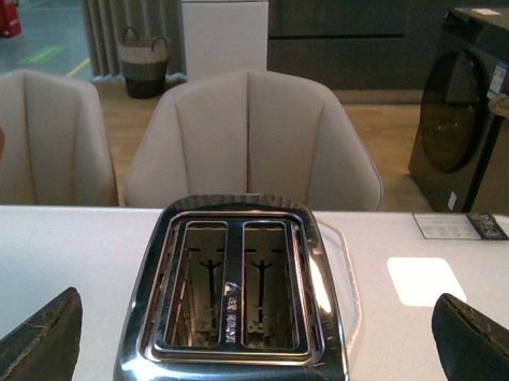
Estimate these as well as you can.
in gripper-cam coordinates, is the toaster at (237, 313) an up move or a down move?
Down
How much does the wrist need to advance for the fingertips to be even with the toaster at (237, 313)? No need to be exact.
About 15 cm
